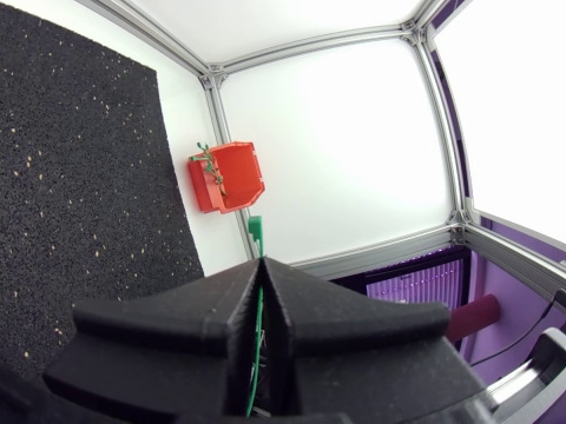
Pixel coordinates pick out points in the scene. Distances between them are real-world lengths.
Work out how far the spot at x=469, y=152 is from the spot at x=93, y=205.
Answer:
~95.5 centimetres
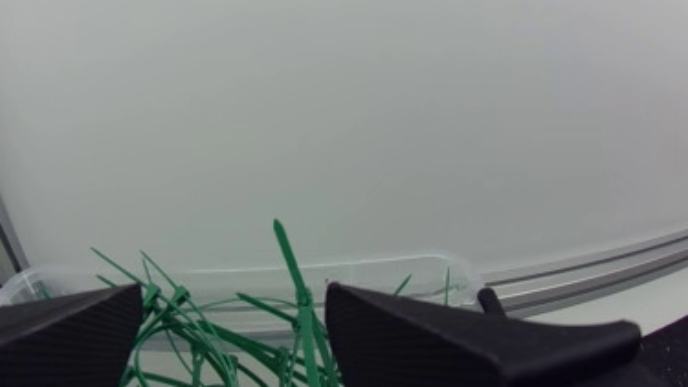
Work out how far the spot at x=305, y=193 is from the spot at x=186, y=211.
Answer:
~10.5 centimetres
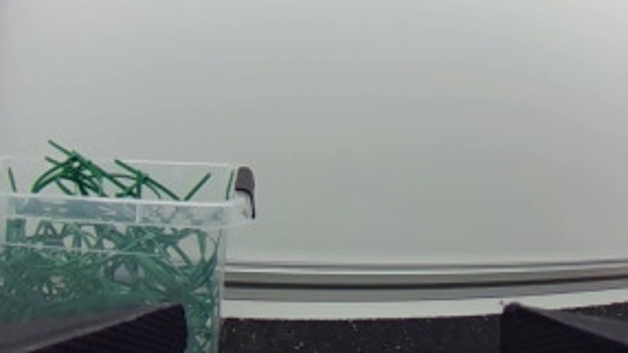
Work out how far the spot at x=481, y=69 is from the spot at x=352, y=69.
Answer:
~17.9 centimetres
